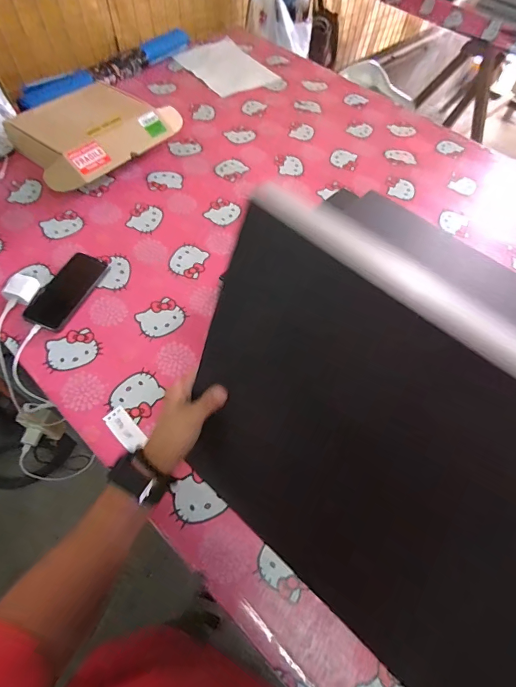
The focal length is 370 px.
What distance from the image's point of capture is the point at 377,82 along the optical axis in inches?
74.48

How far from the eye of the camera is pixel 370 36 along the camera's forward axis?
1.972 meters

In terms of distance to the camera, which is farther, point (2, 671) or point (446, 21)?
point (446, 21)

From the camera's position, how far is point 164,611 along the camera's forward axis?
23.11 inches

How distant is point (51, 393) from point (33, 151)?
657mm

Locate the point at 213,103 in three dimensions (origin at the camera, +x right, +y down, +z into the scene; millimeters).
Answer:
(-125, -674, 1032)

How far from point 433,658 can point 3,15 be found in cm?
146.5

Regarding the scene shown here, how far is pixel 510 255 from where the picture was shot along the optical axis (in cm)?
79.1

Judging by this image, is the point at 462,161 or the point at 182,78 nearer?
the point at 462,161

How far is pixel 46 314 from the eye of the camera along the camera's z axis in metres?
0.637

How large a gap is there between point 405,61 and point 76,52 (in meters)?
1.994

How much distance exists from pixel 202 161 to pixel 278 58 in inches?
24.21

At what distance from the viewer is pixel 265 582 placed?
18.36 inches

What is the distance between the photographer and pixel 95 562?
13.85 inches

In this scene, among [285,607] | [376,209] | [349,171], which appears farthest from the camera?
[349,171]

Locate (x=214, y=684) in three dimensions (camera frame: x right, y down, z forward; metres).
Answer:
(-0.034, 0.267, 0.288)

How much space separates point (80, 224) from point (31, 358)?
0.318 m

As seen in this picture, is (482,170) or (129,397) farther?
(482,170)

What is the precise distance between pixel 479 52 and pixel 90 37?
162.8 cm

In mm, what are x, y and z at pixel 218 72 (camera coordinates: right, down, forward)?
(-120, -832, 1128)

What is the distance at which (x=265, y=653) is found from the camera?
1.419ft

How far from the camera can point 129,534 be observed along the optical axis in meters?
0.371

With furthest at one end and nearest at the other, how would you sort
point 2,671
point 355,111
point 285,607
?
1. point 355,111
2. point 285,607
3. point 2,671
